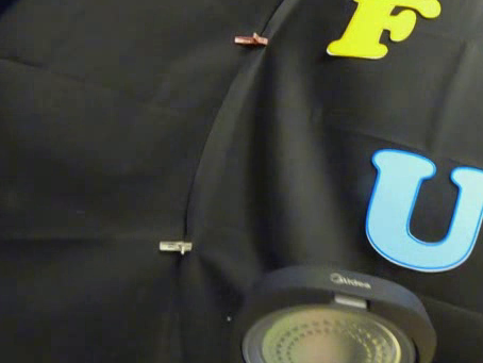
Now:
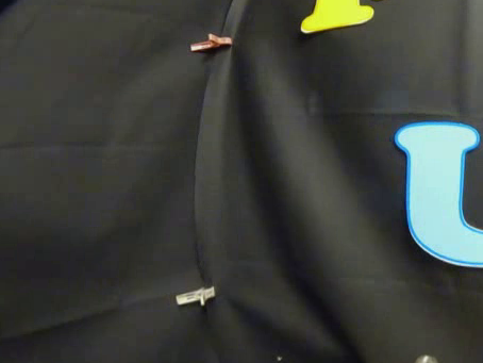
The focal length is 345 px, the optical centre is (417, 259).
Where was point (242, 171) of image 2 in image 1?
[243, 155]
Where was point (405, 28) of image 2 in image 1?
[406, 70]
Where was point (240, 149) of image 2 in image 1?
[248, 136]
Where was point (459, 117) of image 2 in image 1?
[424, 152]
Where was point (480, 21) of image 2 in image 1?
[465, 77]
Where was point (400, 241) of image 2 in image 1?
[356, 237]
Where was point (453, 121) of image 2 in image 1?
[419, 154]
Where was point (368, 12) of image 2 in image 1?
[383, 50]
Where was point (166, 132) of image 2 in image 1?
[194, 106]
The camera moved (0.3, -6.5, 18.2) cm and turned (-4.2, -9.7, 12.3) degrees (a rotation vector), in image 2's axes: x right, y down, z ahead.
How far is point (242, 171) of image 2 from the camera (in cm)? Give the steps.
In image 1: (243, 155)
Lens distortion: too large to triangulate
Estimated depth ≈ 72.4 cm
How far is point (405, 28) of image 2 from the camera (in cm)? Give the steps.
In image 1: (406, 70)
Lens distortion: too large to triangulate
Estimated depth ≈ 57.3 cm
